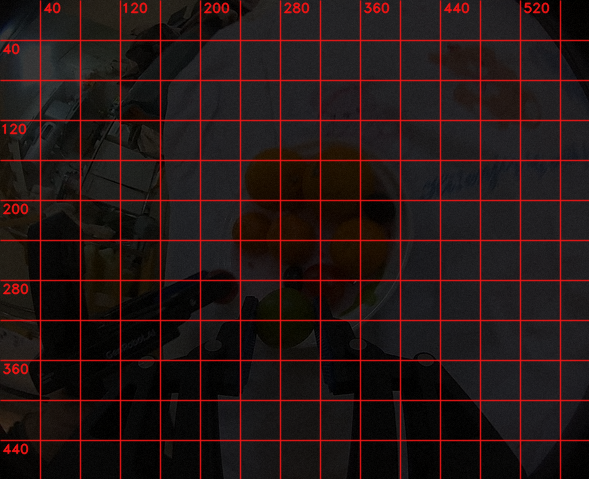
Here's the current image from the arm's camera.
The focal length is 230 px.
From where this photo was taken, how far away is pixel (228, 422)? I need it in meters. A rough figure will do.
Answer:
0.19
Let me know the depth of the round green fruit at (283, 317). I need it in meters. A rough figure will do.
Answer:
0.11
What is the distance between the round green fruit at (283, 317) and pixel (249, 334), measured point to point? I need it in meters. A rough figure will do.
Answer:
0.02
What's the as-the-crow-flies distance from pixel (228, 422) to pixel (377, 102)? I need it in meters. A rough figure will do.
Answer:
0.38
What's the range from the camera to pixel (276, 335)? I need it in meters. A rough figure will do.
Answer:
0.11
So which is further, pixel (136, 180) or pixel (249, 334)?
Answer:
pixel (136, 180)
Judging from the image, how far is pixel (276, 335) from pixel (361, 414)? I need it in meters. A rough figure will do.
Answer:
0.07
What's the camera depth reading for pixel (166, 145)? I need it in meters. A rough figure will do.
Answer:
0.37
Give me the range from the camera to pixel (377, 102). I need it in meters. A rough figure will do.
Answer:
0.19
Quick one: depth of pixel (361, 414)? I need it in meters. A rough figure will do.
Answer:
0.05
